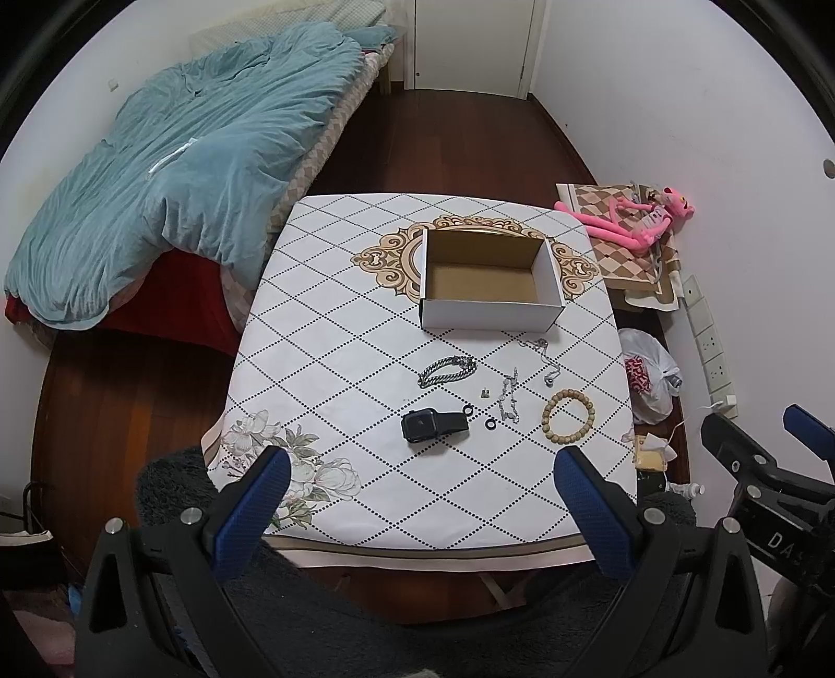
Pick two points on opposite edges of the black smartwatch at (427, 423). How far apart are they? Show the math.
Physical size ≈ 7.4 cm
Edges: (402, 429), (466, 416)
Size in pixels = √((466 − 402)² + (429 − 416)²) = 65 px
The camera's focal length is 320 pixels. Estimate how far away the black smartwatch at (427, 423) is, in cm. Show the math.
Depth = focal length × physical size ÷ size in pixels = 320 × 7.4 ÷ 65 = 36.4 cm
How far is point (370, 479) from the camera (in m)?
0.349
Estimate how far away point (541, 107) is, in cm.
161.7
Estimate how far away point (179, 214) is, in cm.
36.1
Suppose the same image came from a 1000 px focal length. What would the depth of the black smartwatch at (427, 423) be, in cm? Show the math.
Depth = focal length × physical size ÷ size in pixels = 1000 × 7.4 ÷ 65 = 113.8 cm
